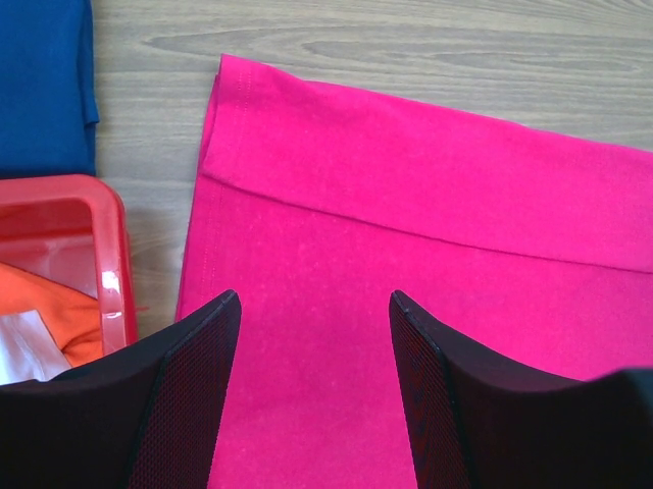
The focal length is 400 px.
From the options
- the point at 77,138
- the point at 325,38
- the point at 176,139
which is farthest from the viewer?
the point at 325,38

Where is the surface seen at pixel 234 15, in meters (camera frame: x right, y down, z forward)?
(-0.076, -0.187, 0.317)

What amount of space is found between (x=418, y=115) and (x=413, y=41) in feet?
0.234

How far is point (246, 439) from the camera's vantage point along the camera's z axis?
280 millimetres

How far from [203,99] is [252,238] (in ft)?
0.377

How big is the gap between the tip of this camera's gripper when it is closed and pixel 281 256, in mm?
152

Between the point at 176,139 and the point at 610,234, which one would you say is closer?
the point at 176,139

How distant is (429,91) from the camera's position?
33.9cm

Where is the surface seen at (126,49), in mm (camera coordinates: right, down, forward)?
(-154, -151, 299)

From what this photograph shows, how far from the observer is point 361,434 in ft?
0.965

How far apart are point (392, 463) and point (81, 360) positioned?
0.749 ft

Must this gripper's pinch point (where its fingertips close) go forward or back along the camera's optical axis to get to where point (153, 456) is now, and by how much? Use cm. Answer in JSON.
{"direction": "back", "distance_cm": 7.2}

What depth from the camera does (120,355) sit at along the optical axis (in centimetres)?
8.8

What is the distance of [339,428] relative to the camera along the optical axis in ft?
0.957

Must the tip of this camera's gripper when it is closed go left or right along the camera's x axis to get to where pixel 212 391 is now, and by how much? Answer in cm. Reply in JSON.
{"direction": "left", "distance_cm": 2.7}

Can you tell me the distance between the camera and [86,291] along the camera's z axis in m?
0.271

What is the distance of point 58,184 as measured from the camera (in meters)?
0.207

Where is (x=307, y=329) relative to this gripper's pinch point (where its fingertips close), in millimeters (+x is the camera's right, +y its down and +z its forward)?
(-10, 41, 146)

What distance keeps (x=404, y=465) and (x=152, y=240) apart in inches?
9.80

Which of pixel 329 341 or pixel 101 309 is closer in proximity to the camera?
pixel 101 309

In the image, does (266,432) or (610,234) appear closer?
(266,432)

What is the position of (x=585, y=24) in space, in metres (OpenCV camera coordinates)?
(0.243, -0.214, 0.376)

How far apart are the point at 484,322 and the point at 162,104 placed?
11.90 inches

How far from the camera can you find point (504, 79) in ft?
1.159

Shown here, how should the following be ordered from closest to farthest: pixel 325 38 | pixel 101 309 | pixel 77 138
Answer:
pixel 101 309 < pixel 77 138 < pixel 325 38

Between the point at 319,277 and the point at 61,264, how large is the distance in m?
0.179

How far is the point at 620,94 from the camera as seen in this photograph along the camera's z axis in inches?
14.71
